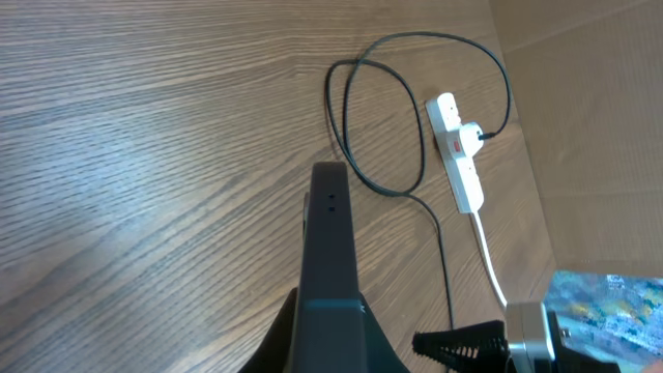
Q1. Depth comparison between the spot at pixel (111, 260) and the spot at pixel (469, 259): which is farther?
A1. the spot at pixel (469, 259)

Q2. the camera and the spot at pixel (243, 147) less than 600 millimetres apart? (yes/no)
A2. yes

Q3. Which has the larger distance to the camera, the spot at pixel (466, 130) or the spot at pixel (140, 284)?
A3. the spot at pixel (466, 130)

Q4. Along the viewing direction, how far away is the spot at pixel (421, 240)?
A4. roughly 507 millimetres

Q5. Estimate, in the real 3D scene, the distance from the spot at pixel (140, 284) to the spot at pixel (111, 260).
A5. roughly 28 millimetres

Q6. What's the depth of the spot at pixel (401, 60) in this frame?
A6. roughly 523 millimetres

